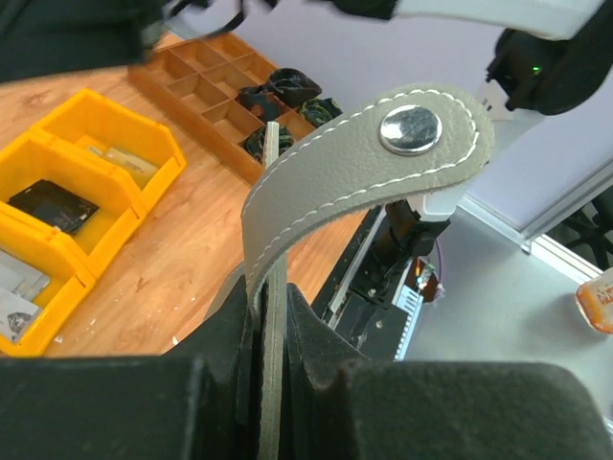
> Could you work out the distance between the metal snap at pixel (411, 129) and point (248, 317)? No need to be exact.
About 6 centimetres
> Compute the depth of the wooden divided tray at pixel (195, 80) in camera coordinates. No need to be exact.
About 77 centimetres
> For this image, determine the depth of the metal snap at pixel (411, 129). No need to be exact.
About 7 centimetres
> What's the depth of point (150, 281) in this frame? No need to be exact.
About 53 centimetres
